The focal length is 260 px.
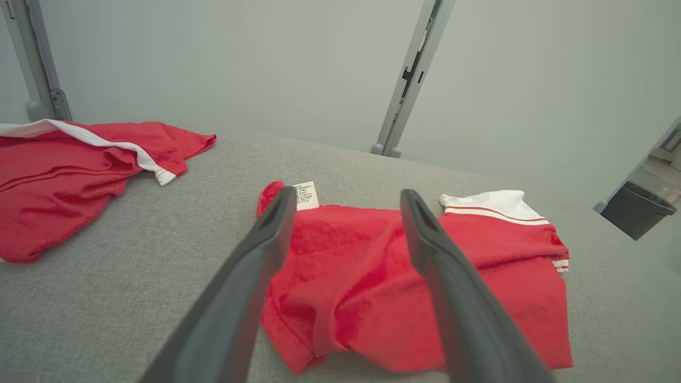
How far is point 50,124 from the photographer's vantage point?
0.846 feet

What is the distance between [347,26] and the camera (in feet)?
2.350

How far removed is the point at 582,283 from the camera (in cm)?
34.0

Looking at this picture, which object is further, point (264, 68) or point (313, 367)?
point (264, 68)

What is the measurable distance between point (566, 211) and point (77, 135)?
0.810 m

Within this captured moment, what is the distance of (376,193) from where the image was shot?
39.3 centimetres

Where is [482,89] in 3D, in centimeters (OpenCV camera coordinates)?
(46.7, -31.1, 84.1)

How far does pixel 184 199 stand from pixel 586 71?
3.906 ft

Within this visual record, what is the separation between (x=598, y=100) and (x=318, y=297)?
3.966ft

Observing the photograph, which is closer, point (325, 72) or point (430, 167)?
point (430, 167)

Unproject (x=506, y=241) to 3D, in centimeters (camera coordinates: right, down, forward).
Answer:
(19.2, 6.7, 29.5)

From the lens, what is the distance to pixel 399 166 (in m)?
0.502

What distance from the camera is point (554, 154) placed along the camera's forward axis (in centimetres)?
97.4

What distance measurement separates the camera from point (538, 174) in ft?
3.350

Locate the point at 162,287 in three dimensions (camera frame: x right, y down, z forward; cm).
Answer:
(-14.7, 8.6, 21.1)

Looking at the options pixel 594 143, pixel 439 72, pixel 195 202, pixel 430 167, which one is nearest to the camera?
pixel 195 202

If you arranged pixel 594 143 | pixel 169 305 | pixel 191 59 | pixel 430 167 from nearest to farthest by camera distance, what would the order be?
pixel 169 305 < pixel 430 167 < pixel 191 59 < pixel 594 143

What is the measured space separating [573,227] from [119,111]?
1.207 metres

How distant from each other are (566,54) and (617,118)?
1.198 feet

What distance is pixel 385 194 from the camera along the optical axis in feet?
1.300

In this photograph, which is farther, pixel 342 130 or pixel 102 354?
pixel 342 130

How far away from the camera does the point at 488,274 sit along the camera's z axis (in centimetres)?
24.7

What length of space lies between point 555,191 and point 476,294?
1.328 meters
